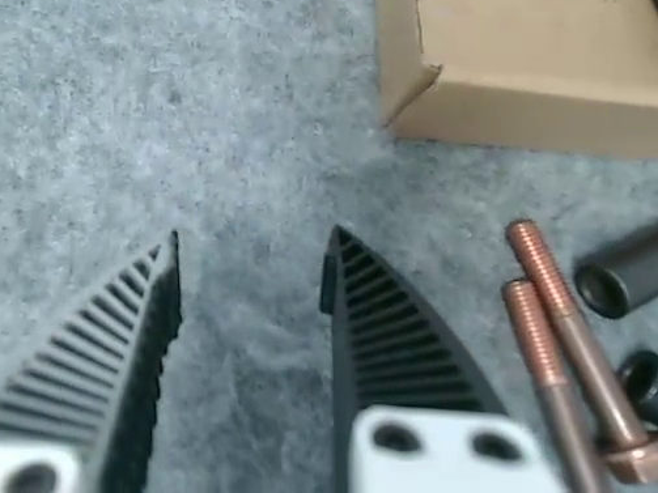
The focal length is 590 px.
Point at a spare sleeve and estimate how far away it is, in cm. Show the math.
Pixel: (623, 275)
Opposite edges: (615, 242), (644, 303)
Size in pixels = sqrt((644 - 615)^2 + (303 - 242)^2) = 68 px
True size ≈ 2.1 cm
Distance from the camera = focal length * true size / size in pixels = 590 * 2.1 / 68 = 18.2 cm
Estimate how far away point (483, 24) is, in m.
0.209
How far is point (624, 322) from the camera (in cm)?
17.5
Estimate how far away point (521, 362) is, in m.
0.168
